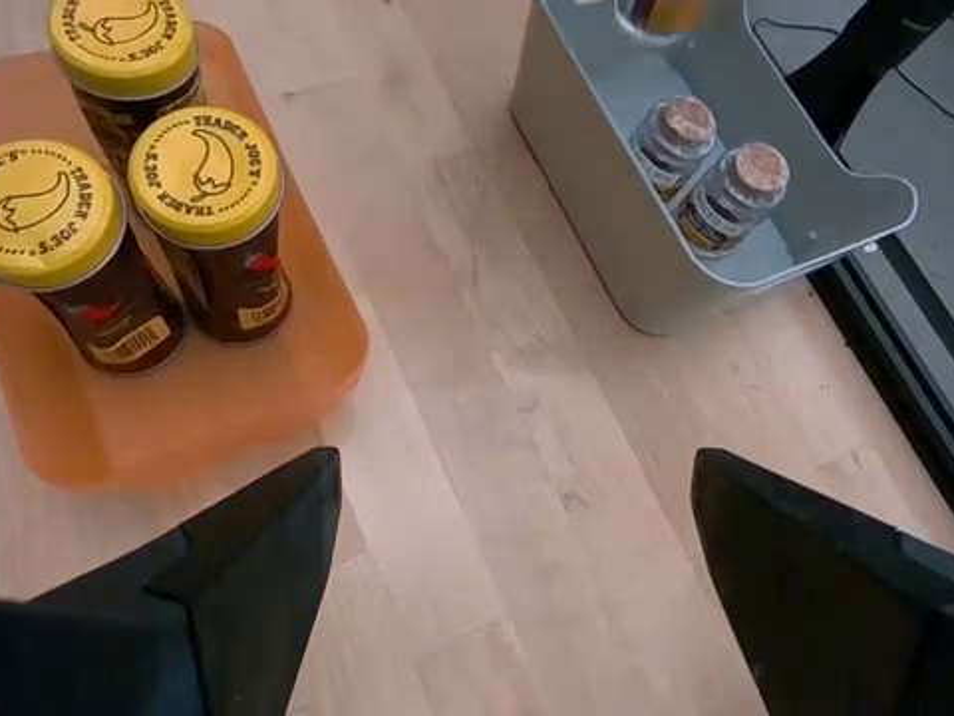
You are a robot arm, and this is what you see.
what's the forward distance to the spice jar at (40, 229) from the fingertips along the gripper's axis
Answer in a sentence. The axial distance from the jaws to the spice jar at (40, 229) is 10.3 cm.
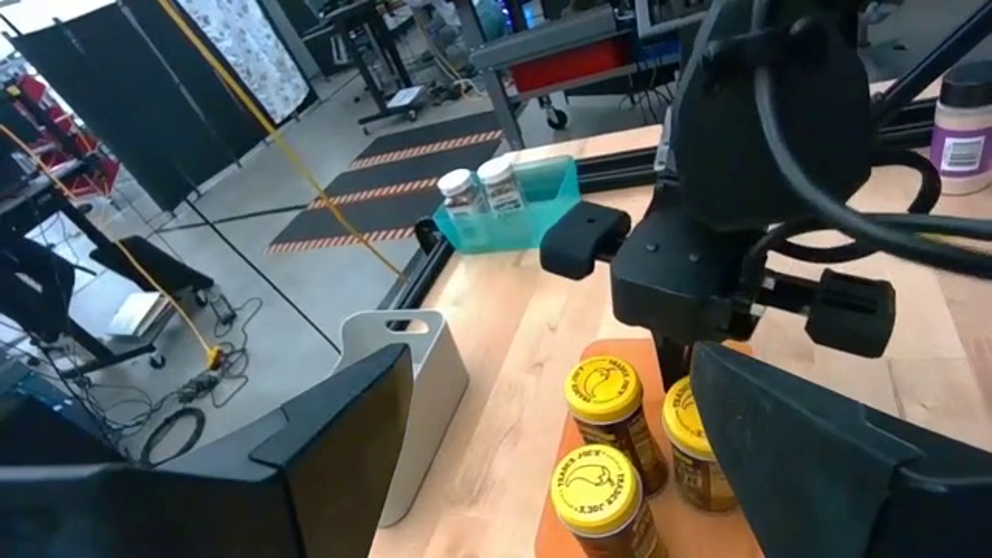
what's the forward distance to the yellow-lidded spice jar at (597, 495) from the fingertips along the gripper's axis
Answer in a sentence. The axial distance from the jaws to the yellow-lidded spice jar at (597, 495) is 11.8 cm.
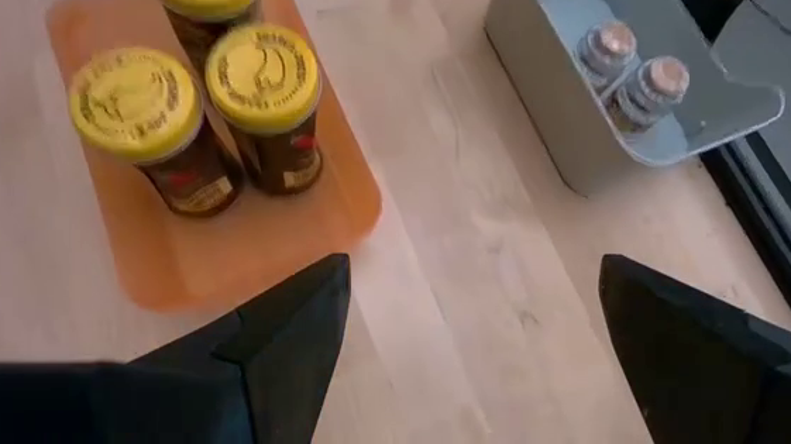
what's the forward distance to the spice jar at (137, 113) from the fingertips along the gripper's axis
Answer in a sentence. The axial distance from the jaws to the spice jar at (137, 113) is 9.0 cm.
